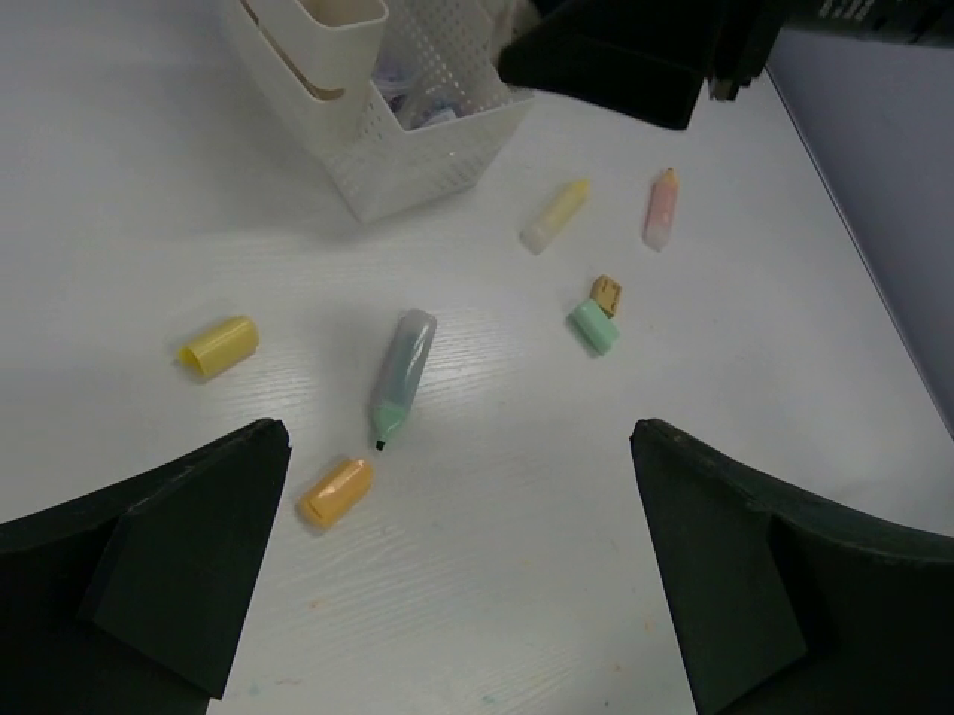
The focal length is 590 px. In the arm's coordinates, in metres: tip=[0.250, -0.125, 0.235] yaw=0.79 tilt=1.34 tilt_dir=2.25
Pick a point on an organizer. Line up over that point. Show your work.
Organizer: pixel (309, 52)
Going straight down, the gripper lands at: (311, 543)
Offset right in the image ≈ -0.048 m
Offset up in the image ≈ 0.229 m
Image right, in the arm's axes = (cos(yaw), sin(yaw)) = (cos(0.79), sin(0.79)) = (0.704, 0.710)
Image up, in the arm's axes = (-sin(yaw), cos(yaw)) = (-0.710, 0.704)
Move = offset right * image right + offset up * image up = -0.048 * (0.704, 0.710) + 0.229 * (-0.710, 0.704) = (-0.196, 0.127) m
Target = tip + move = (0.250, -0.125) + (-0.196, 0.127) = (0.054, 0.002) m
Length of the move = sqrt((-0.196)^2 + 0.127^2) = 0.234 m
Already lined up (within 0.02 m)? 0.234 >= 0.02, so no
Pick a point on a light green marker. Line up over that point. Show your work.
Light green marker: pixel (406, 361)
Going straight down, the gripper lands at: (311, 543)
Offset right in the image ≈ 0.048 m
Offset up in the image ≈ 0.119 m
Image right, in the arm's axes = (cos(yaw), sin(yaw)) = (cos(0.79), sin(0.79)) = (0.704, 0.710)
Image up, in the arm's axes = (-sin(yaw), cos(yaw)) = (-0.710, 0.704)
Move = offset right * image right + offset up * image up = 0.048 * (0.704, 0.710) + 0.119 * (-0.710, 0.704) = (-0.051, 0.118) m
Target = tip + move = (0.250, -0.125) + (-0.051, 0.118) = (0.199, -0.007) m
Length of the move = sqrt((-0.051)^2 + 0.118^2) = 0.129 m
Already lined up (within 0.02 m)? 0.129 >= 0.02, so no
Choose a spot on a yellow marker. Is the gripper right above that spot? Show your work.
Yellow marker: pixel (219, 349)
Going straight down, the gripper lands at: (311, 543)
Offset right in the image ≈ -0.067 m
Offset up in the image ≈ 0.103 m
Image right, in the arm's axes = (cos(yaw), sin(yaw)) = (cos(0.79), sin(0.79)) = (0.704, 0.710)
Image up, in the arm's axes = (-sin(yaw), cos(yaw)) = (-0.710, 0.704)
Move = offset right * image right + offset up * image up = -0.067 * (0.704, 0.710) + 0.103 * (-0.710, 0.704) = (-0.120, 0.025) m
Target = tip + move = (0.250, -0.125) + (-0.120, 0.025) = (0.130, -0.100) m
Length of the move = sqrt((-0.120)^2 + 0.025^2) = 0.123 m
Lined up (within 0.02 m)? 0.123 >= 0.02, so no
